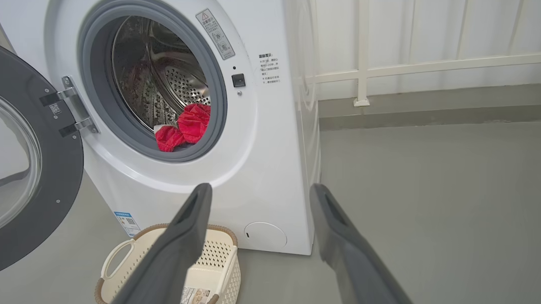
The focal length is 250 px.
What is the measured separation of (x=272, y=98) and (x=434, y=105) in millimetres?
989

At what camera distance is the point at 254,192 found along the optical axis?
20.35 inches

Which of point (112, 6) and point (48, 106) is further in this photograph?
point (48, 106)

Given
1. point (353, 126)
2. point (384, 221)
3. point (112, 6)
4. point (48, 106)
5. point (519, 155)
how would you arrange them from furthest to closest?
point (353, 126), point (519, 155), point (384, 221), point (48, 106), point (112, 6)

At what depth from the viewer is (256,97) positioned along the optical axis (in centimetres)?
42.2

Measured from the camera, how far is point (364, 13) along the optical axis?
3.221 feet

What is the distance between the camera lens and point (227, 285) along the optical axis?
1.500ft

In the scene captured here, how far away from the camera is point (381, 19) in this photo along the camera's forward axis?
1045 mm

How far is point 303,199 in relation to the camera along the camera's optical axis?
0.497 m

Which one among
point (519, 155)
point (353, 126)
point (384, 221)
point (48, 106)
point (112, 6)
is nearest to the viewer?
point (112, 6)

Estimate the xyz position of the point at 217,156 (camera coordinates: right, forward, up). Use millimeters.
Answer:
(-111, 515, -10)

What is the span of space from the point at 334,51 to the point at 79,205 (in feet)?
4.161

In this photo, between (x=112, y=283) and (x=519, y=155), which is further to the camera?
(x=519, y=155)

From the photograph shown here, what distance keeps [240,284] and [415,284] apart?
370 millimetres

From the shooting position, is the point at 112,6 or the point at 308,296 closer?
the point at 112,6

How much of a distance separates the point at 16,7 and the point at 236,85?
1.473ft

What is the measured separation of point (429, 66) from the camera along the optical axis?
105.6cm

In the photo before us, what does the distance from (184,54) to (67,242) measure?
0.737 meters

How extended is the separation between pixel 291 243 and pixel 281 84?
0.369 m

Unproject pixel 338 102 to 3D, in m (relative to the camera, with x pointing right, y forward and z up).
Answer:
(0.331, 1.247, 0.240)

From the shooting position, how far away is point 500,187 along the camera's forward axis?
0.722 meters

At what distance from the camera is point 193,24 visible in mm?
386

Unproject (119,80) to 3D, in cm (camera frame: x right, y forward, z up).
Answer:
(-36.0, 56.3, 17.1)
